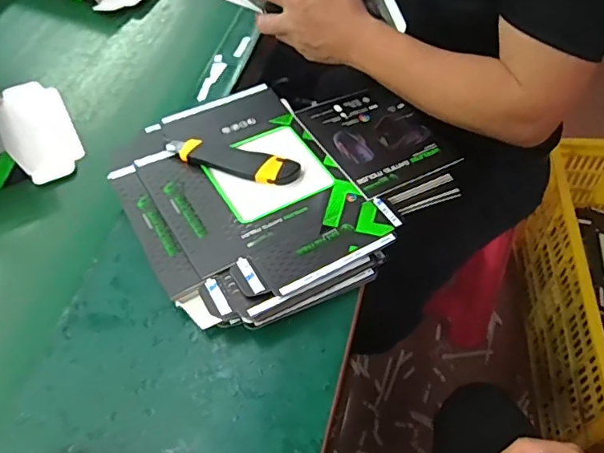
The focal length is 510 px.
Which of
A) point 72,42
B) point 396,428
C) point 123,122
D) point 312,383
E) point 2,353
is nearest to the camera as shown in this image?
point 312,383

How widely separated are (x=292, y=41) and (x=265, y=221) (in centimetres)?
26.4

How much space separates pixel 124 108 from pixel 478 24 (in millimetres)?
502

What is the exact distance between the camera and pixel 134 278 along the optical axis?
60.7 cm

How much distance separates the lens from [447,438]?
0.697 metres

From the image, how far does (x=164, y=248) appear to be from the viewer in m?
0.585

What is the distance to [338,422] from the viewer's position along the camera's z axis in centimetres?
122.7

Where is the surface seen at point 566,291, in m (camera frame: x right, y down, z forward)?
(0.588, 0.143, 1.035)

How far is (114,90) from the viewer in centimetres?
81.7

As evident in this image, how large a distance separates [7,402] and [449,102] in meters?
0.584

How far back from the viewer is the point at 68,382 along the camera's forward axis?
54.6 cm

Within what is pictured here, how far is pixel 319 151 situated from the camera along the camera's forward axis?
664mm

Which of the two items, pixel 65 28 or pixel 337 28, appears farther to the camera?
pixel 65 28

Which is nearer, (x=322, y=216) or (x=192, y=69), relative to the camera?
(x=322, y=216)

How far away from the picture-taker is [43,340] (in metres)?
0.573

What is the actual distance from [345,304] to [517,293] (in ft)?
3.322

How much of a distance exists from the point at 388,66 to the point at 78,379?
1.647 feet

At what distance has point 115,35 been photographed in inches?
34.98

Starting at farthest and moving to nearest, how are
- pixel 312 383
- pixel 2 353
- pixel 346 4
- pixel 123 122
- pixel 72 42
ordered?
pixel 72 42, pixel 123 122, pixel 346 4, pixel 2 353, pixel 312 383

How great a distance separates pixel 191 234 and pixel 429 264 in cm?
45.4

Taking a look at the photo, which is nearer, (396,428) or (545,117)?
(545,117)

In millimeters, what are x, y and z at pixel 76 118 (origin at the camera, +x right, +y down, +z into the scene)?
(-303, -147, 787)

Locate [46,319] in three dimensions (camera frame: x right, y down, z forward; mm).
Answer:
(-261, 100, 586)
